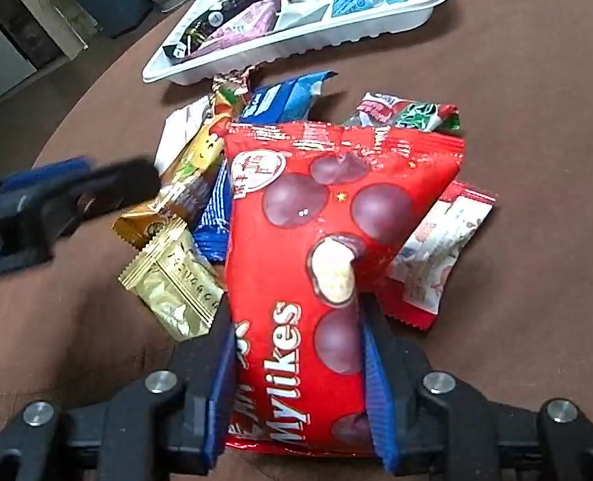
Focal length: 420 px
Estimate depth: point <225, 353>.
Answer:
9.1 cm
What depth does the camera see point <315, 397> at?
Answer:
9.7 cm
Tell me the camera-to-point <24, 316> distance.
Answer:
27.6 cm
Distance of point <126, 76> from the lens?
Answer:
45.0 cm
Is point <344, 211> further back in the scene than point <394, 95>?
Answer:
no
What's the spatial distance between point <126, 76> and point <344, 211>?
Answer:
45.2 cm
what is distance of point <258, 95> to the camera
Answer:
25.9 cm
